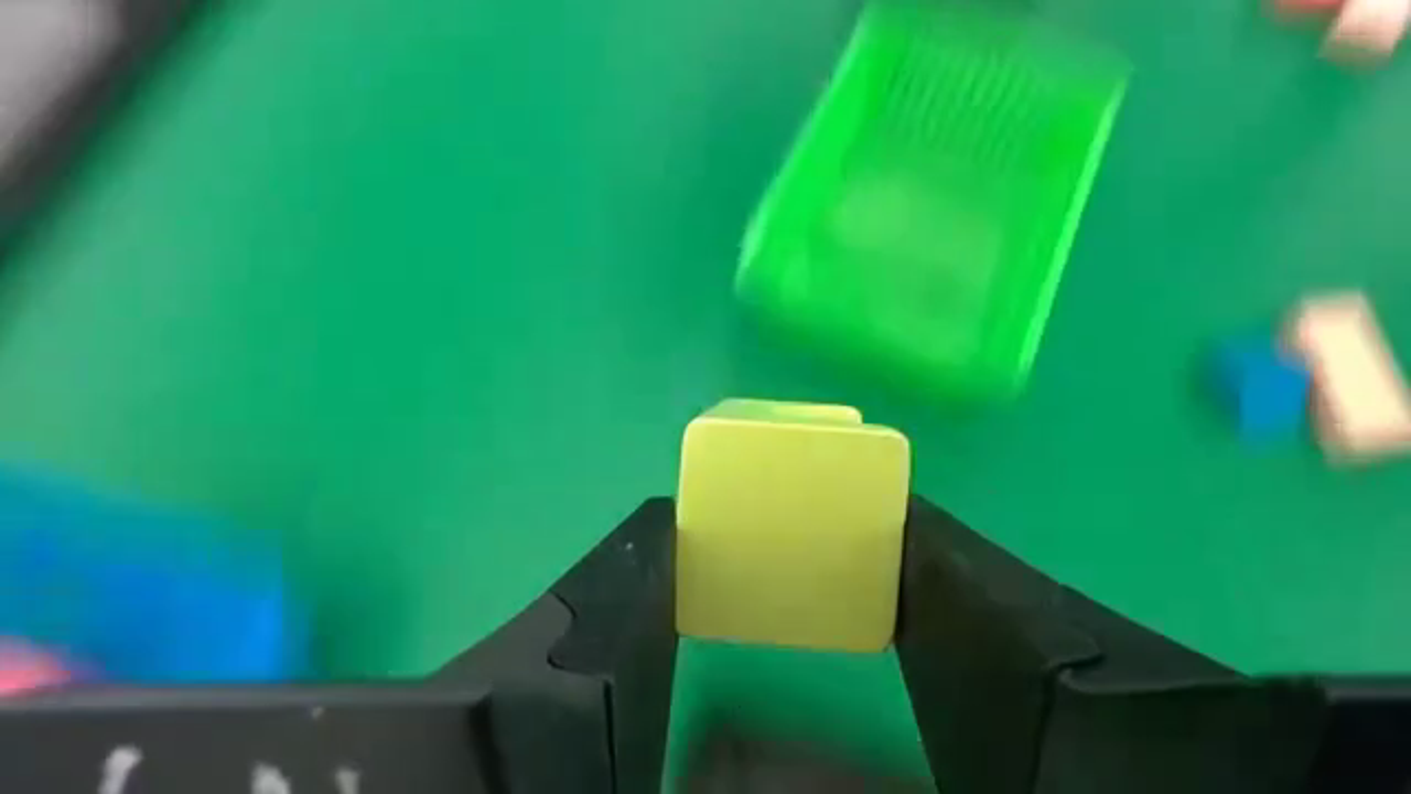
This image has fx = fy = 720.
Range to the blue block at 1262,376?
29.4 centimetres.
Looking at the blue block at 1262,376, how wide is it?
3.5 centimetres.
